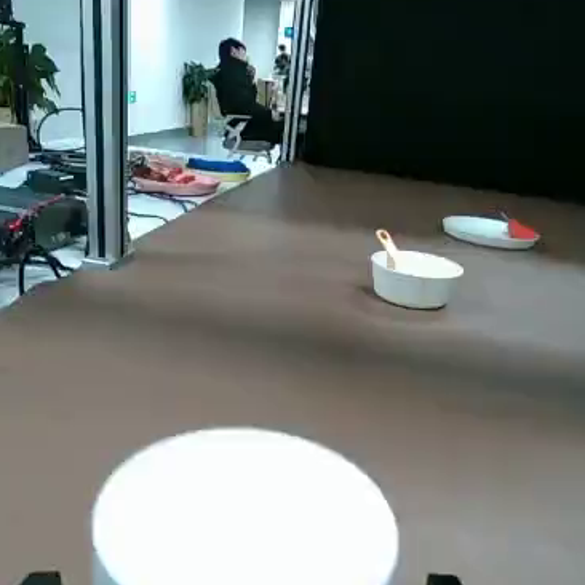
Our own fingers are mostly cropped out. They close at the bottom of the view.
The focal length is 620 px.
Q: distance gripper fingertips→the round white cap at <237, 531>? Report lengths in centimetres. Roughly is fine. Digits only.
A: 5
